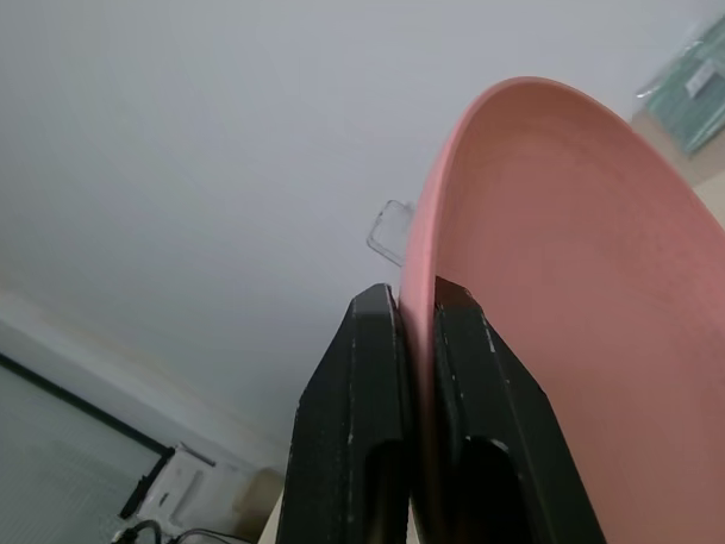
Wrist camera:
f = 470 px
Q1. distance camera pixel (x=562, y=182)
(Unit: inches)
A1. 6.8 inches

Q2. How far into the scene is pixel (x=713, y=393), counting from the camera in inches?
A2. 7.1 inches

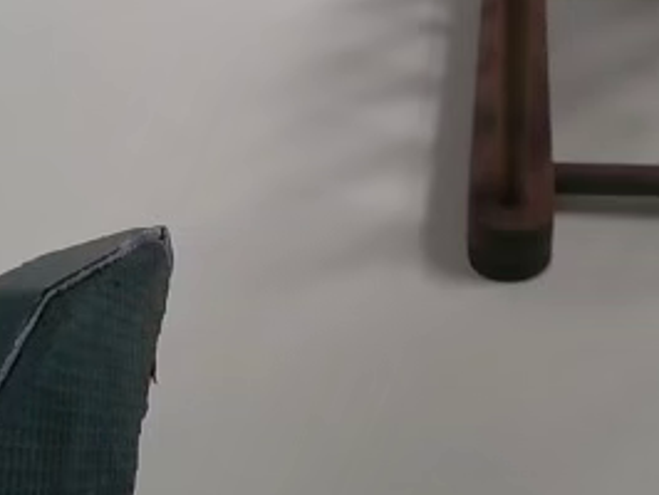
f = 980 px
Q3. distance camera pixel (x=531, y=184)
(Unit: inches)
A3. 10.7 inches

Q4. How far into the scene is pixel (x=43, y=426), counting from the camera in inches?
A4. 2.9 inches

